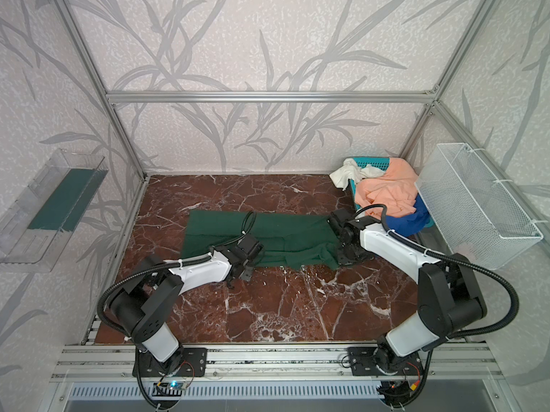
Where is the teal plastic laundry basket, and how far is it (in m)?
(383, 162), 1.167 m
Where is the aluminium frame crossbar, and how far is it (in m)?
(407, 97), 0.971 m
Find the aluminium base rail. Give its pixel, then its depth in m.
(244, 362), 0.762 m
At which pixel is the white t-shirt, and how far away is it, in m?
(349, 173), 1.094 m
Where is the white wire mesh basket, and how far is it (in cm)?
(485, 221), 64.0 cm
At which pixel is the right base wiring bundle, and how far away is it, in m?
(402, 393), 0.714 m
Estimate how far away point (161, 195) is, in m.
1.16
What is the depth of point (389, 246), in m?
0.57
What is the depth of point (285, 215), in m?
1.11
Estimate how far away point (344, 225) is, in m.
0.70
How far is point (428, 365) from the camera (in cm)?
73.3
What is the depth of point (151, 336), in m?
0.48
